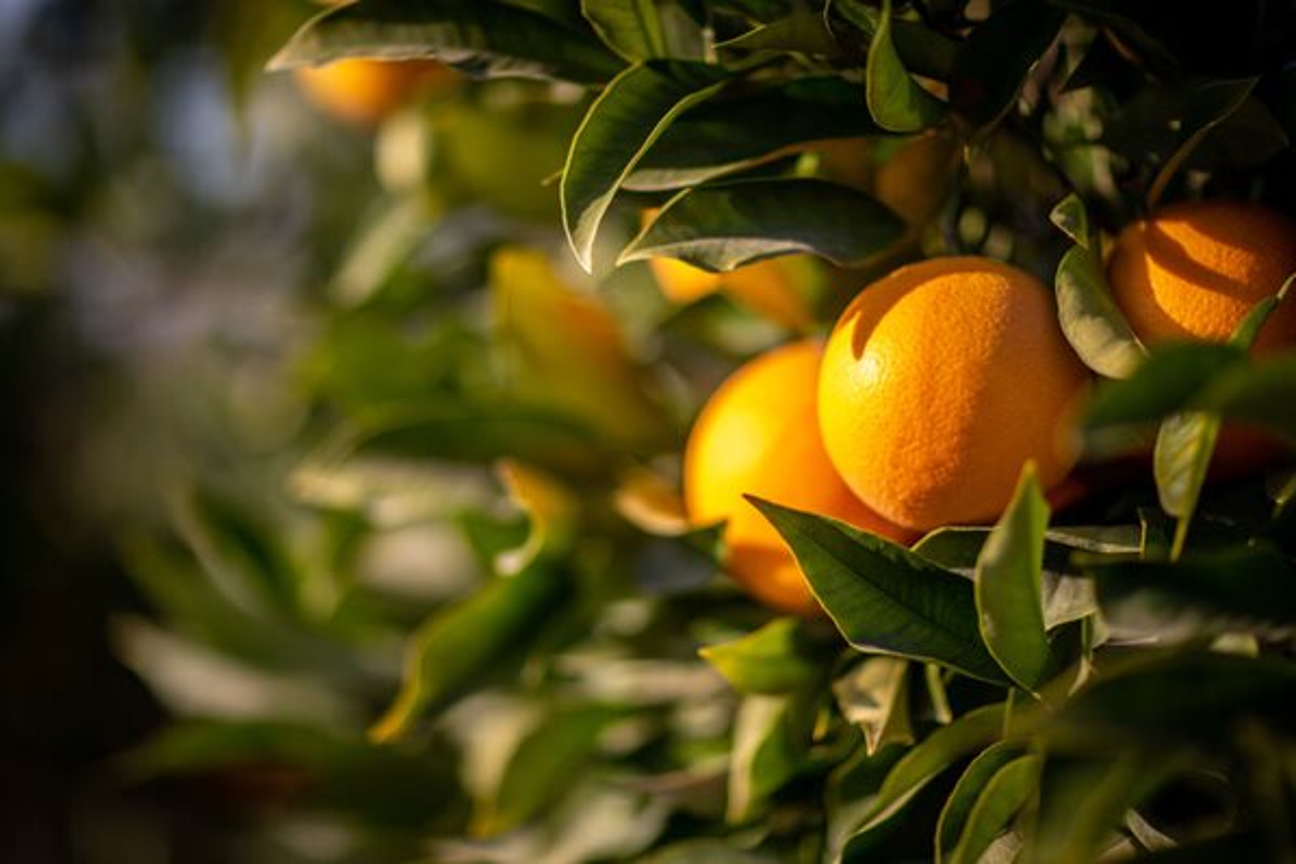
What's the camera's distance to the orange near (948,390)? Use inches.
approximately 23.0 inches
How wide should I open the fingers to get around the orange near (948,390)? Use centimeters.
approximately 7.3 centimeters
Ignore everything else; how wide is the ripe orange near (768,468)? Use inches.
approximately 2.9 inches
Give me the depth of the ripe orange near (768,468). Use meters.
approximately 0.642 meters
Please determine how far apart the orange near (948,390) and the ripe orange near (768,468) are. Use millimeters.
approximately 76 millimeters
